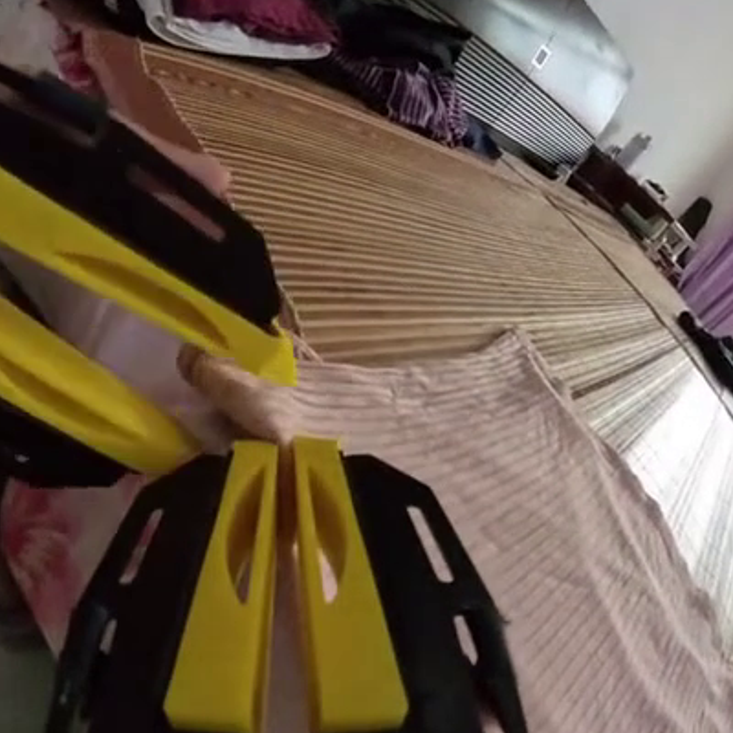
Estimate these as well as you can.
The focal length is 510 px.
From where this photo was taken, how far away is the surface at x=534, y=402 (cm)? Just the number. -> 45.6
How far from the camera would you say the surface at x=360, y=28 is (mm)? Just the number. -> 1008
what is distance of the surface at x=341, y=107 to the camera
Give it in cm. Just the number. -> 78.4
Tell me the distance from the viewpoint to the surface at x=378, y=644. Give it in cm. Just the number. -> 6.7
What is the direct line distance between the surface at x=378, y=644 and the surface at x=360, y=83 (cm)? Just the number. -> 105.2
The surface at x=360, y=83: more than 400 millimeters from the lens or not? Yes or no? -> yes
